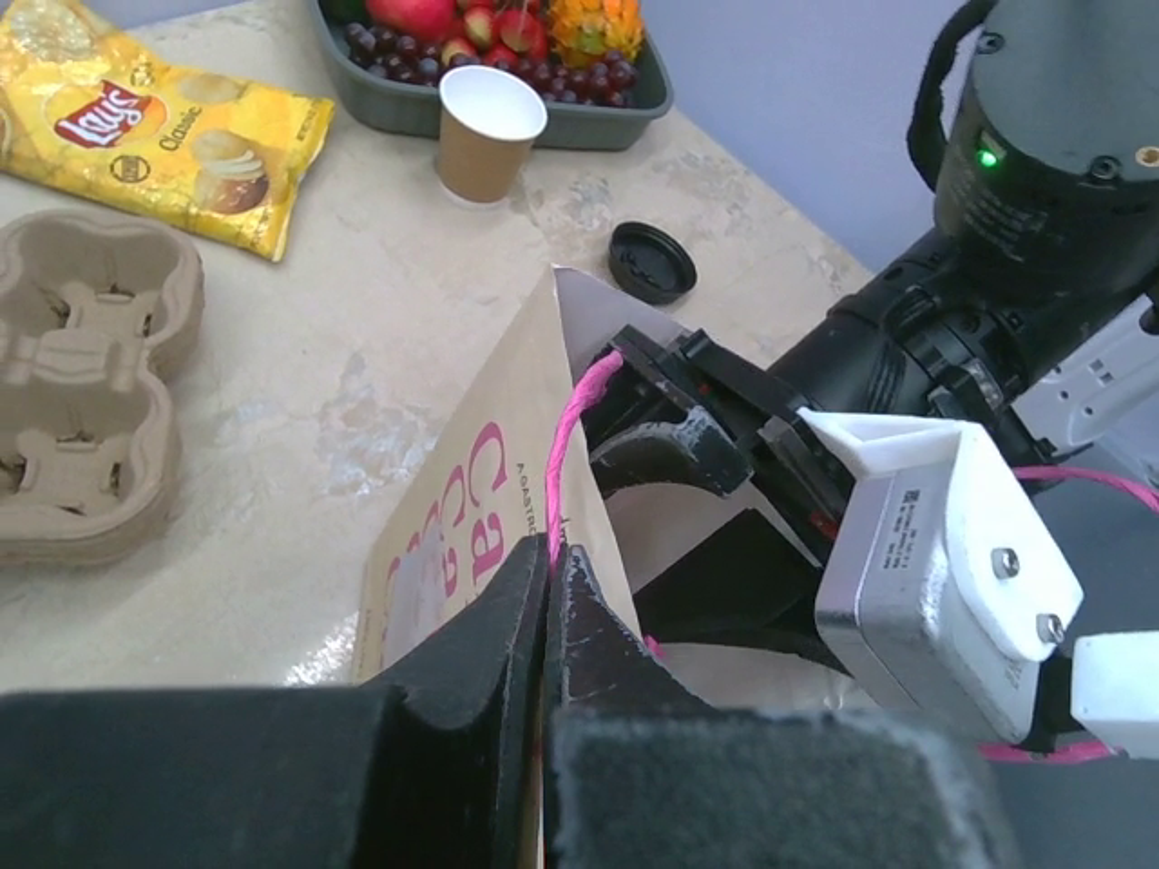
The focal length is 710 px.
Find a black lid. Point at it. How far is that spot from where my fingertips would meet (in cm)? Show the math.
Where the fingertips would meet: at (551, 556), depth ≈ 14.8 cm
Black lid: at (654, 270), depth ≈ 67.4 cm
Ahead = object depth - fingertip depth = 67.4 - 14.8 = 52.6 cm
Right of the fingertips ≈ 6.9 cm
Down from the fingertips ≈ -18.6 cm
Straight-line distance = sqrt(ahead^2 + right^2 + down^2) = sqrt(52.6^2 + 6.9^2 + (-18.6)^2) = 56.2 cm
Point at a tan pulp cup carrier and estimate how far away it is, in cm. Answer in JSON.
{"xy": [102, 297], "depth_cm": 44.0}
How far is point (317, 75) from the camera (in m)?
0.649
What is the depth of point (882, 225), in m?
0.825
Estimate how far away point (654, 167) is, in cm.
76.3
